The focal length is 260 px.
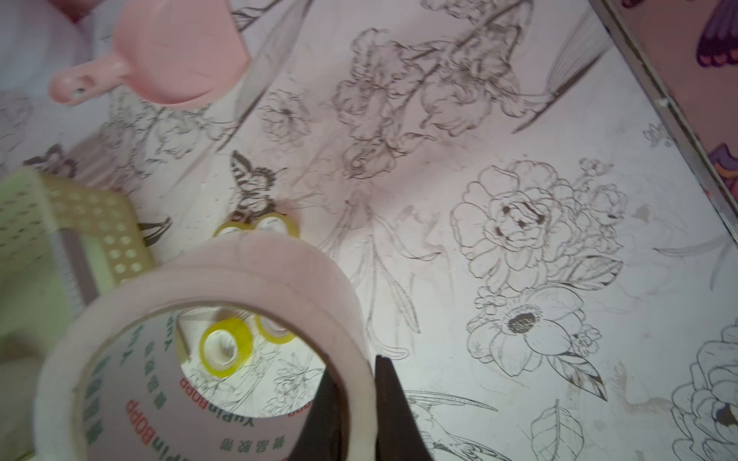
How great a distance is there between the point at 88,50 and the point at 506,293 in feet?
1.76

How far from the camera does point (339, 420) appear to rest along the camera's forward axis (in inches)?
2.69

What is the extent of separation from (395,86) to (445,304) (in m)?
0.20

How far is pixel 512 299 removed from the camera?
0.23m

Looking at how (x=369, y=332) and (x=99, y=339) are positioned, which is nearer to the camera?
(x=99, y=339)

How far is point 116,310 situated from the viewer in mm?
67

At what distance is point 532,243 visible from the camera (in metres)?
0.23

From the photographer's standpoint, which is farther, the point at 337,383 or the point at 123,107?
the point at 123,107

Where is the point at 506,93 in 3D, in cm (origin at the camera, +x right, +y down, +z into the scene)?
(13.2, -11.3, 23.8)

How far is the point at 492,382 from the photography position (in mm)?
227

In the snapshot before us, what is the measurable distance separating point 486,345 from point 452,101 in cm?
21.1

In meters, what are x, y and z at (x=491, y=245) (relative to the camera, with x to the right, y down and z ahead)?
(0.116, 0.016, 0.233)

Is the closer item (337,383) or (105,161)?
(337,383)

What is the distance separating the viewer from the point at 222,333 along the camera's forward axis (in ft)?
0.85

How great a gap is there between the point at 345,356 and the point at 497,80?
26.6 cm

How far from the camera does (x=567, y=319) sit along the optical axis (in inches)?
8.64

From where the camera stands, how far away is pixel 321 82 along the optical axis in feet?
0.88
